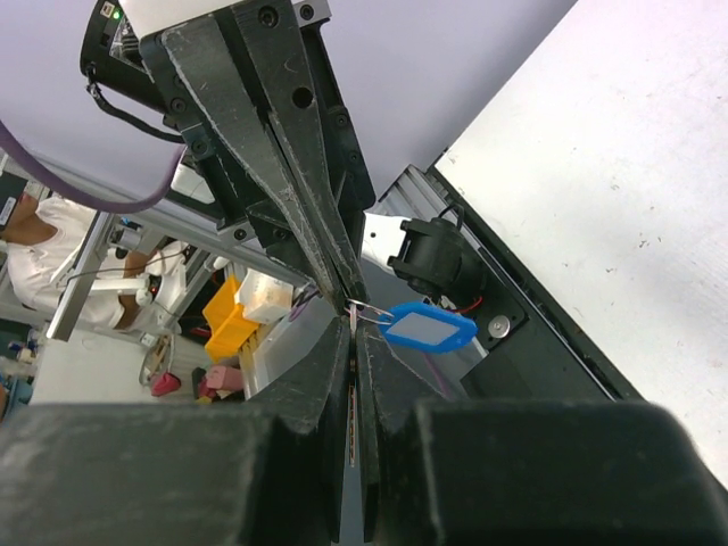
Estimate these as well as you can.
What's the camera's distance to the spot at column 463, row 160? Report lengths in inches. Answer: Roughly 28.4 in.
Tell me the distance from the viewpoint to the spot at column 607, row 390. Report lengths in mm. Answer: Looks like 454 mm.
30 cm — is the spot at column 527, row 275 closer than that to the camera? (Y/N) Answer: N.
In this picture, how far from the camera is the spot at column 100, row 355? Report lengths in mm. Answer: Somewhere near 2554 mm.
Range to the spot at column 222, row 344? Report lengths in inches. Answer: The camera is 40.0 in from the spot at column 222, row 344.
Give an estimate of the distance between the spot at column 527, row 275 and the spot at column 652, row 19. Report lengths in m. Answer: Best guess: 0.361 m.
